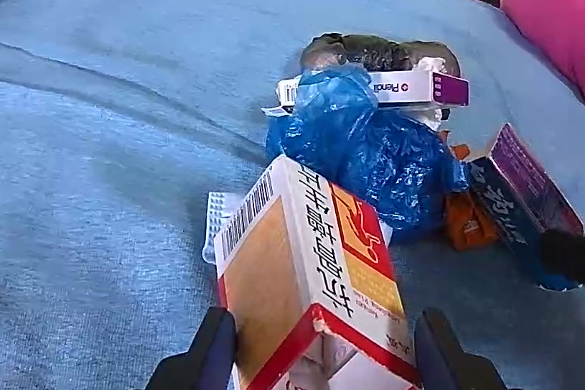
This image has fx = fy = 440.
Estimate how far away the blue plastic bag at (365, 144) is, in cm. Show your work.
Real span ≈ 9.0 cm
Endpoints: (295, 98), (443, 196)
Span in the image = √((443 − 295)² + (196 − 98)²) = 178 px
Distance = focal length × real span ÷ span in the image = 440 × 9.0 ÷ 178 = 22.2 cm
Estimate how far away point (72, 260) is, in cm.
17.7
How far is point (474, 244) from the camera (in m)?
0.245
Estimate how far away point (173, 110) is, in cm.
26.1
